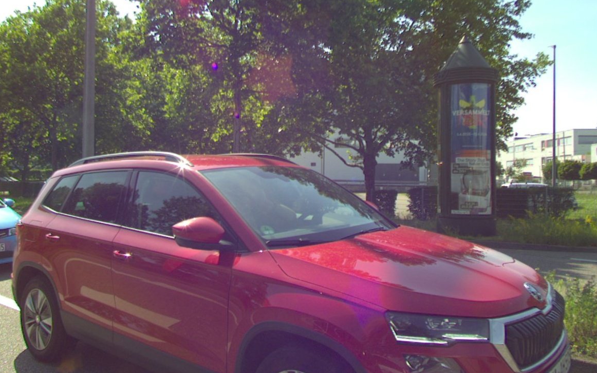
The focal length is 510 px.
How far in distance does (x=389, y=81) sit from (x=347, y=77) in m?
1.62

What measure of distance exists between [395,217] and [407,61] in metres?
19.1

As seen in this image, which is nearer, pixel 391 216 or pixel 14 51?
pixel 391 216

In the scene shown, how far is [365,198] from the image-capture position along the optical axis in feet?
12.3

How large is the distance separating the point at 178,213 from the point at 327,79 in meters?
14.9

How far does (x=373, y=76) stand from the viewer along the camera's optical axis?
63.9 ft

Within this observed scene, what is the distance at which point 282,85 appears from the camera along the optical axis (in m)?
17.8

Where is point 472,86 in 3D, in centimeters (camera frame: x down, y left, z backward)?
(-258, -455, -1383)

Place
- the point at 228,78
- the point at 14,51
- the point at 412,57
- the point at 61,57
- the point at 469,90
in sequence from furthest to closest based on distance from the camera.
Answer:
the point at 61,57
the point at 14,51
the point at 412,57
the point at 228,78
the point at 469,90

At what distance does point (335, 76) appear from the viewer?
65.9 ft

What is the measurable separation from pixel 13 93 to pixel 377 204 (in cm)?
2511

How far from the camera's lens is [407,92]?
19884 mm

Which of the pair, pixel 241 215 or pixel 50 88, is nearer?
pixel 241 215

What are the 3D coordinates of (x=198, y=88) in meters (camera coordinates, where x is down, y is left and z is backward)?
(-4.04, 4.24, -21.28)

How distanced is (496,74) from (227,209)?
11.9 m

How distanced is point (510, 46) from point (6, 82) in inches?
974

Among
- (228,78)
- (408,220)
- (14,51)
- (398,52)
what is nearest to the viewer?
(408,220)

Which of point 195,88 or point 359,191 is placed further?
point 195,88

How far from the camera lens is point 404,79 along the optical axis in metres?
20.2

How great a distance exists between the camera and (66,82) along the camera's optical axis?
93.4 feet

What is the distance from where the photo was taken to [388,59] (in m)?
20.7

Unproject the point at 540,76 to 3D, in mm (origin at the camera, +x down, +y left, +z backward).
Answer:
(-5267, -11775, -25950)

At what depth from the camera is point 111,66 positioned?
1009 inches
